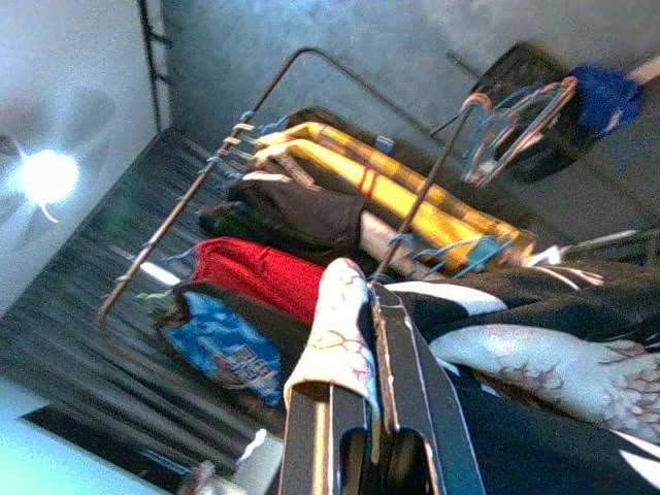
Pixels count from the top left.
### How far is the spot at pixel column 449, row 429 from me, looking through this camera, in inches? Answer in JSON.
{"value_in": 2.5}

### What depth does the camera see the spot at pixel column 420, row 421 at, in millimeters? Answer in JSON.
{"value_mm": 64}

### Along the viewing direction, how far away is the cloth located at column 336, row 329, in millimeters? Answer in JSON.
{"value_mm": 83}

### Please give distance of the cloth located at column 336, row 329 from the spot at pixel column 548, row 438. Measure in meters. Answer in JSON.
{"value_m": 0.062}

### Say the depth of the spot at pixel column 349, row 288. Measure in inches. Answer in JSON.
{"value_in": 4.0}

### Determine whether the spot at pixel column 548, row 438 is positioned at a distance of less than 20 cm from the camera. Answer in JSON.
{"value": true}

